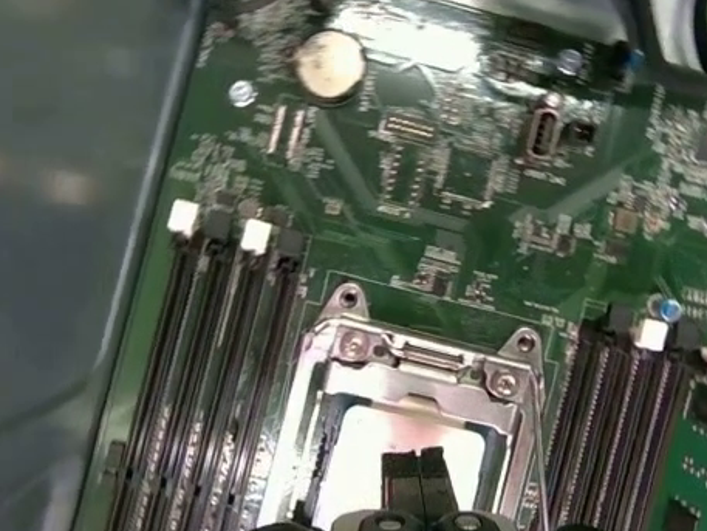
| camera distance difference point 376,133 vs point 630,2 | 0.04 m |
| the cpu cover located at 407,350 camera range | 0.18 m |
| depth reading for point 467,242 | 0.19 m |
| closer to viewer point 212,432 vs point 413,466 | point 413,466 |
| line length point 429,466 to the cpu cover located at 407,350 | 0.04 m |
| point 653,294 distance from lens | 0.19 m |
| lens-to-point 429,466 distance | 0.15 m |
| distance from point 467,242 to point 212,432 | 0.10 m |
